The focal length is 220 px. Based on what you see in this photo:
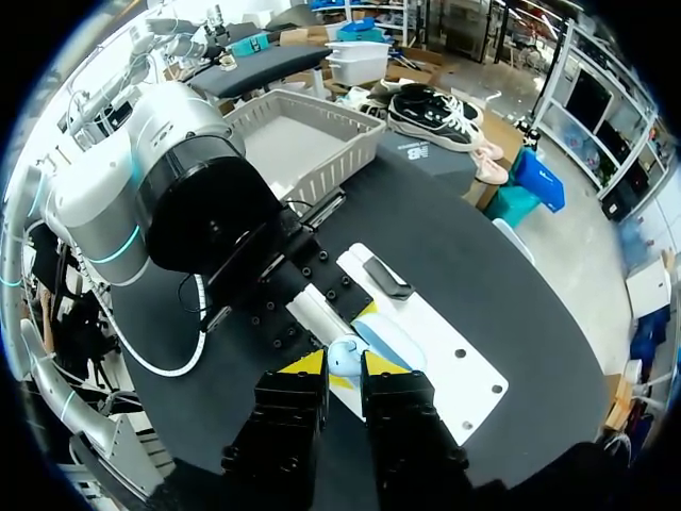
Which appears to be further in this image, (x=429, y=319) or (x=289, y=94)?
(x=289, y=94)

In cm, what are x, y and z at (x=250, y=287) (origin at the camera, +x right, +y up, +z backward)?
(-5.8, -1.3, -13.0)

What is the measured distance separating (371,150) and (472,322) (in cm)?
31.7

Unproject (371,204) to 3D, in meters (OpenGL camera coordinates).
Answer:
(0.042, 0.098, -0.340)

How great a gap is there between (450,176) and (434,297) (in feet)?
1.392

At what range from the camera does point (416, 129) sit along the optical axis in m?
0.527

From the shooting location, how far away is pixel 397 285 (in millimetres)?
256

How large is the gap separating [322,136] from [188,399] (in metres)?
0.552

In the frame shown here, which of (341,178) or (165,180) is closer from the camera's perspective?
(165,180)

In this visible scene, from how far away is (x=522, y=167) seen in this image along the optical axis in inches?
31.68

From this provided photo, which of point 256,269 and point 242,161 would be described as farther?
point 256,269

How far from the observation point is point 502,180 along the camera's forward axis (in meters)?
0.599

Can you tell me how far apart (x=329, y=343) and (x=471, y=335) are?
0.612ft

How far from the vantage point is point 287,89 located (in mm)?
1607

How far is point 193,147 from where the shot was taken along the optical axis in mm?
71

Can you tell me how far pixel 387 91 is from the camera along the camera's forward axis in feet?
1.797

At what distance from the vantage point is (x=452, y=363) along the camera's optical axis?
0.774ft

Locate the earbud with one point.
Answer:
[341, 359]
